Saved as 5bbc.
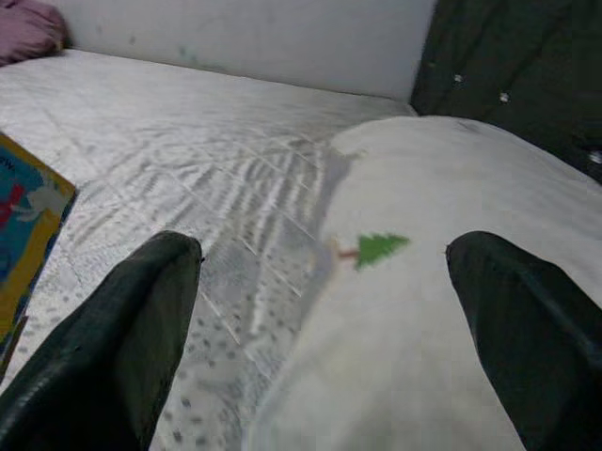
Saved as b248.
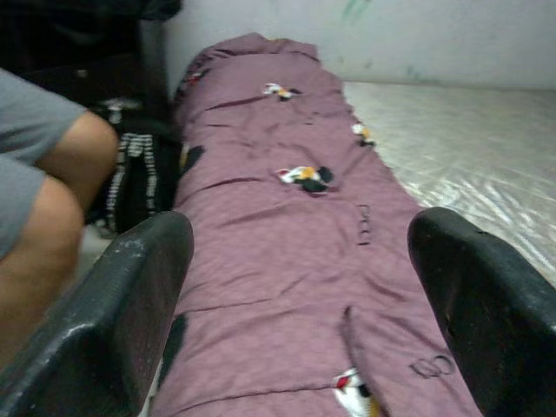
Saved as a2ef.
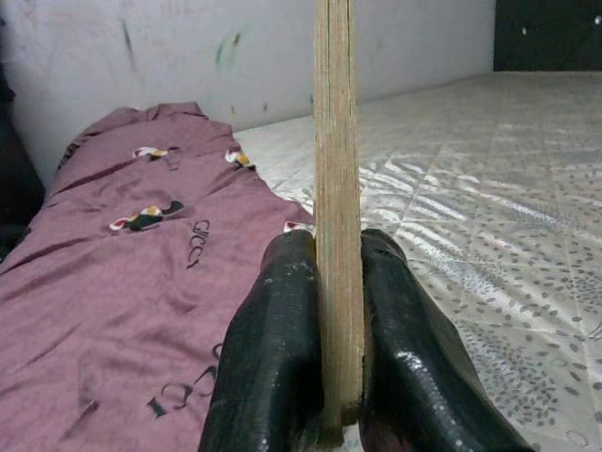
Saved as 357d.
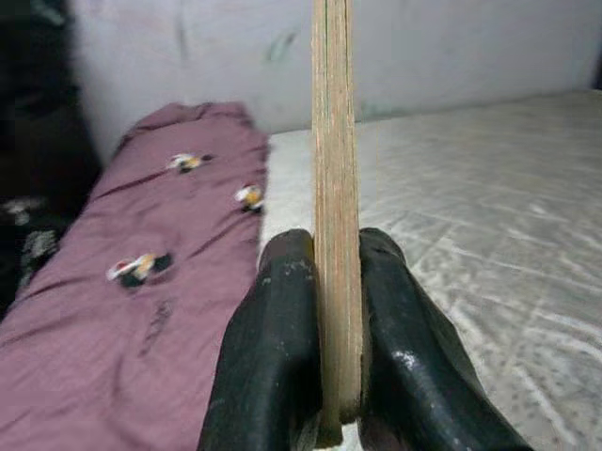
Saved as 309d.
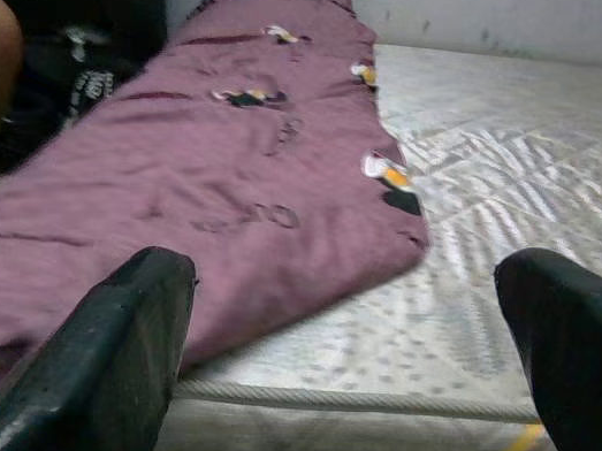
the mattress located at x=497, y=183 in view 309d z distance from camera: 64.6 centimeters
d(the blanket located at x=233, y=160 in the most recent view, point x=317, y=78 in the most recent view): 40.1 centimeters
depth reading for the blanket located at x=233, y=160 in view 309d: 58.2 centimeters
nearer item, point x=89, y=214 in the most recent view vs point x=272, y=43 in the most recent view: point x=89, y=214 in the most recent view
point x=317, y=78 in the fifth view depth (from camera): 90.8 centimeters
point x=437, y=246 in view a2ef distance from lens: 46.7 centimeters
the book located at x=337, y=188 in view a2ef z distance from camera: 7.8 centimeters
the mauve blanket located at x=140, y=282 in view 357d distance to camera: 67.5 centimeters
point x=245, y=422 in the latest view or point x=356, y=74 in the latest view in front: point x=245, y=422 in the latest view
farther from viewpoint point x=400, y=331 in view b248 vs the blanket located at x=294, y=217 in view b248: the blanket located at x=294, y=217 in view b248
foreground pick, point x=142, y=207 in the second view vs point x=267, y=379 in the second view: point x=267, y=379 in the second view
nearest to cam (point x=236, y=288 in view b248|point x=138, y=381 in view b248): point x=138, y=381 in view b248
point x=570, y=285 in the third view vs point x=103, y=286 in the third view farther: point x=103, y=286 in the third view
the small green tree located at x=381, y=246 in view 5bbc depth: 30.7 centimeters
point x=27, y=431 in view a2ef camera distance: 27.5 centimeters
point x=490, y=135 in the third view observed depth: 83.0 centimeters
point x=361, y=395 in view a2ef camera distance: 6.6 centimeters
